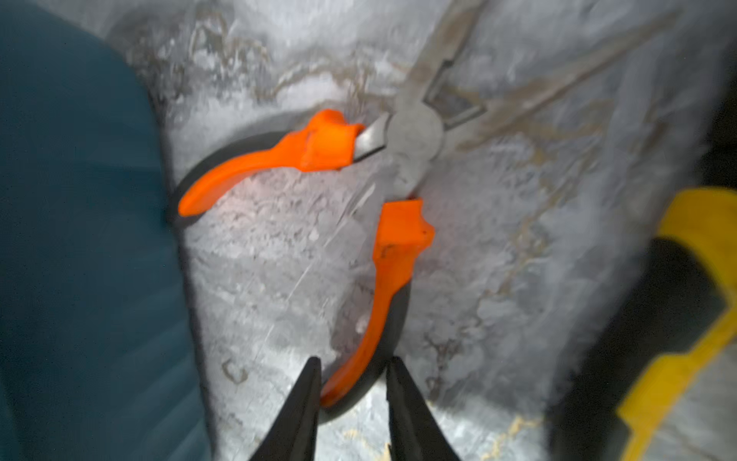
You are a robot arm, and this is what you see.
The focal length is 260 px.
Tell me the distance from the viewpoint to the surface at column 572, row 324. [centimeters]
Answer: 8.3 centimeters
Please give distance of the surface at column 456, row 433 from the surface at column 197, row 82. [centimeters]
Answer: 16.8 centimeters
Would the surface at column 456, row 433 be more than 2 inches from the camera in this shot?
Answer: yes
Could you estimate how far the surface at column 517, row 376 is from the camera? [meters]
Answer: 0.089 meters
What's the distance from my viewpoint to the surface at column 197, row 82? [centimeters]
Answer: 11.0 centimeters
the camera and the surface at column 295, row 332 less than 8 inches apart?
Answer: yes
